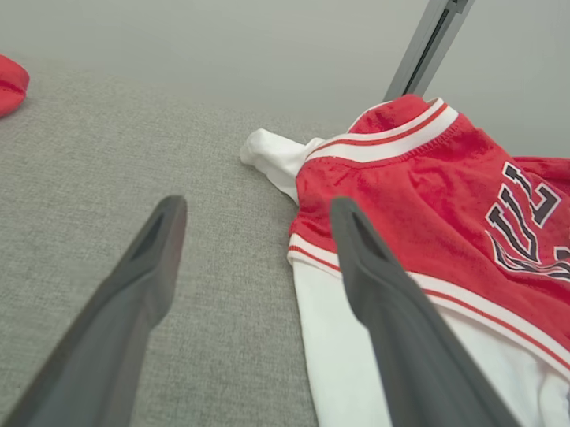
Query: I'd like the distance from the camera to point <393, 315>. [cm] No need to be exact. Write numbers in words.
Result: Seven centimetres.
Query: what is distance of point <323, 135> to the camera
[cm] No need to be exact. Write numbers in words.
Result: Thirty-six centimetres.
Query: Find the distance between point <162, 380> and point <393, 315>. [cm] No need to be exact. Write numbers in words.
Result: Twelve centimetres.
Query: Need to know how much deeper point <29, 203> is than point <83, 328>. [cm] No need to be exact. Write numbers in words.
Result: Fourteen centimetres.
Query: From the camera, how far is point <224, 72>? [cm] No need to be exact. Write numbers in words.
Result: Sixty-six centimetres.
